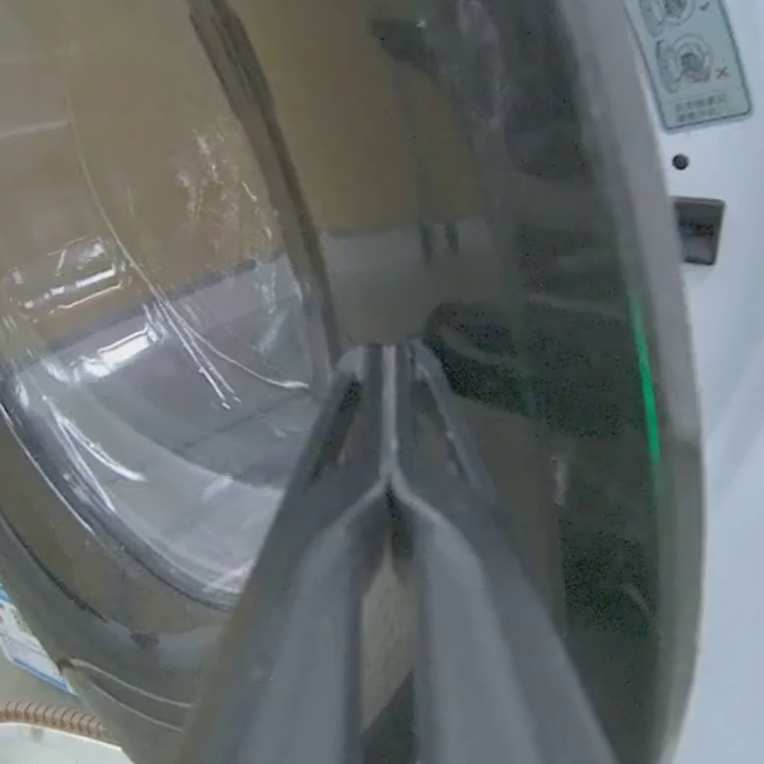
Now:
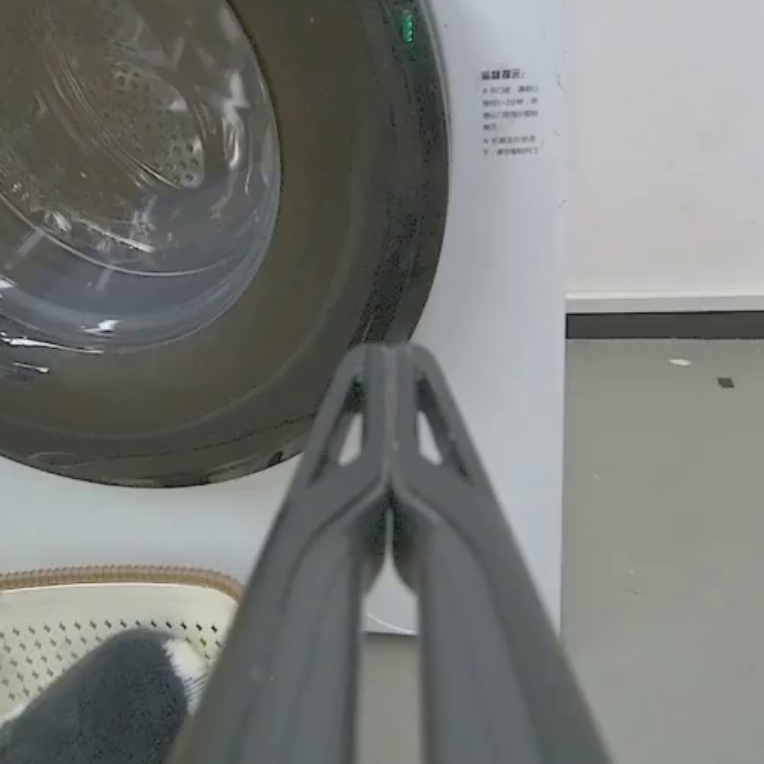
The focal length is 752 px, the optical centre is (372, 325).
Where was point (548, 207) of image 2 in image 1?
out of view
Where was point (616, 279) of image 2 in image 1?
out of view
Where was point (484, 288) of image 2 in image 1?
out of view
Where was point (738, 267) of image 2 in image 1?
out of view
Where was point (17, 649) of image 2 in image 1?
out of view
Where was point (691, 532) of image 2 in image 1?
out of view
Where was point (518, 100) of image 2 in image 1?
out of view
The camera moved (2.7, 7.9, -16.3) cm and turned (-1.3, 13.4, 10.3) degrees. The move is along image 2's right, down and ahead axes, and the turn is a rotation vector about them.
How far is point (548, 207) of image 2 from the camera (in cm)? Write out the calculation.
In image 1: out of view, so can't triangulate
Depth by eye ≈ 41.5 cm
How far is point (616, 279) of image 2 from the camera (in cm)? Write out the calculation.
In image 1: out of view, so can't triangulate
Depth by eye ≈ 99.0 cm
